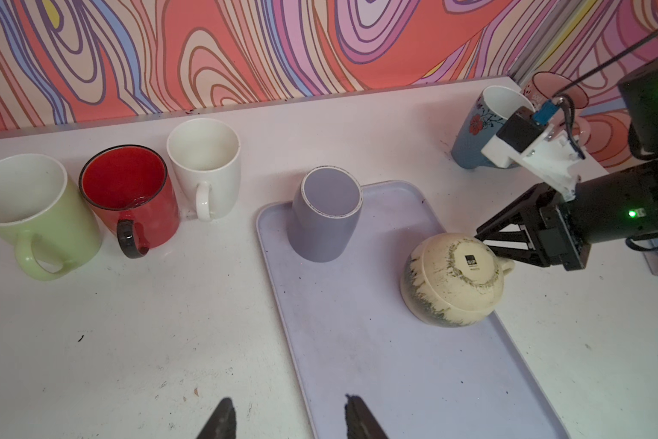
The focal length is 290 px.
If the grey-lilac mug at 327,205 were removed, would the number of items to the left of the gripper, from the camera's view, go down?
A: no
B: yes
A
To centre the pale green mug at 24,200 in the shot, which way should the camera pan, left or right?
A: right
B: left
B
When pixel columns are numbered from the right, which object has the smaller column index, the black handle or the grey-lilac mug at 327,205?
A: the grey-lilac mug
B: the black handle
A
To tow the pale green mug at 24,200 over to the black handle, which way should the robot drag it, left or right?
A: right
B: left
A
